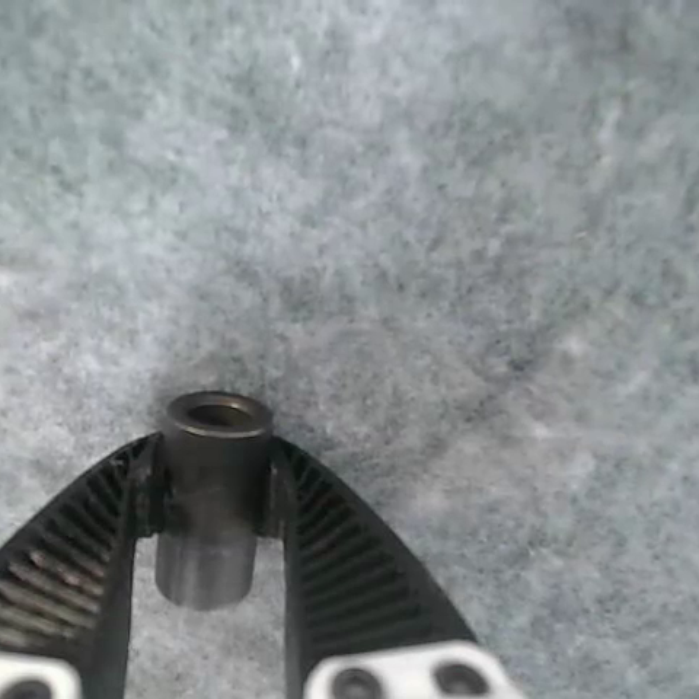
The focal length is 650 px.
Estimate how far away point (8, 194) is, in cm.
10.6
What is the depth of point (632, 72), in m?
0.100
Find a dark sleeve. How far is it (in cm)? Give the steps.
Position in the image: (210, 540)
Opposite edges: (191, 607), (224, 394)
Apparent size = √((224 - 191)² + (607 - 394)²) = 216 px
True size ≈ 3.8 cm
Depth = focal length × true size / apparent size = 650 × 3.8 / 216 = 11.4 cm
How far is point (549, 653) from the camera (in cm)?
13.7
